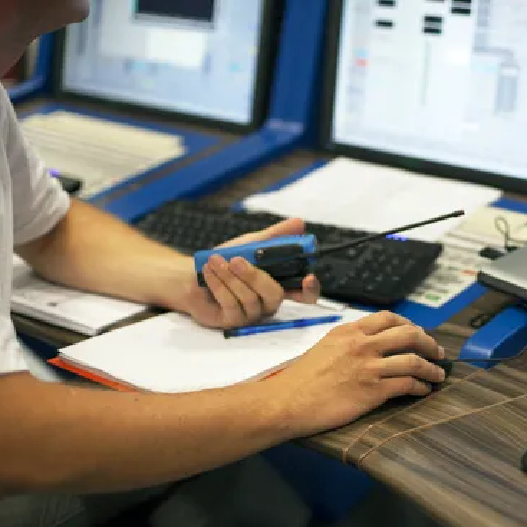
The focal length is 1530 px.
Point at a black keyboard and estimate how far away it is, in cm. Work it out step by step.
Location: (332, 270)
Opposite edges: (142, 218), (424, 276)
Size in pixels = √((424 - 142)² + (276 - 218)²) = 288 px
Real size ≈ 30.7 cm
Distance = focal length · real size / size in pixels = 1530 · 30.7 / 288 = 163.1 cm
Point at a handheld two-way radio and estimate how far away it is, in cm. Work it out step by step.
Location: (295, 253)
Opposite edges: (197, 270), (464, 213)
Size in pixels = √((464 - 197)² + (270 - 213)²) = 273 px
Real size ≈ 27.0 cm
Distance = focal length · real size / size in pixels = 1530 · 27.0 / 273 = 151.3 cm
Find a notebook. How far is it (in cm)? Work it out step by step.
Location: (196, 352)
Opposite edges: (55, 364), (365, 315)
Size in pixels = √((365 - 55)² + (364 - 315)²) = 314 px
Real size ≈ 30.2 cm
Distance = focal length · real size / size in pixels = 1530 · 30.2 / 314 = 147.2 cm
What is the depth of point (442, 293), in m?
1.61
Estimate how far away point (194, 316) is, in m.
1.54
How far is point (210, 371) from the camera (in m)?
1.44
